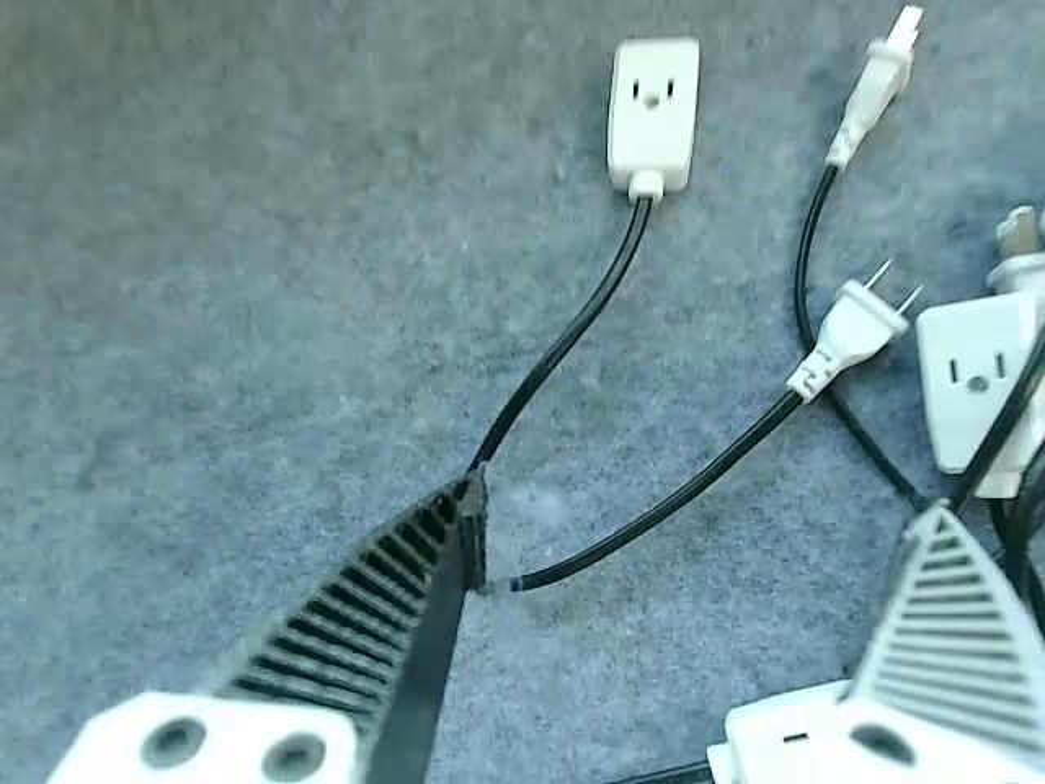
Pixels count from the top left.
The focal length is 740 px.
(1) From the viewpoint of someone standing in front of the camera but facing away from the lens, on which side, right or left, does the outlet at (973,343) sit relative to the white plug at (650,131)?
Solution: right
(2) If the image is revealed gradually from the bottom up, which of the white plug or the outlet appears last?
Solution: the white plug
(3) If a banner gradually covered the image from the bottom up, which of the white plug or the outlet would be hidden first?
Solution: the outlet
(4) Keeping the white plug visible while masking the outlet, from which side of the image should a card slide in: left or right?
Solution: right
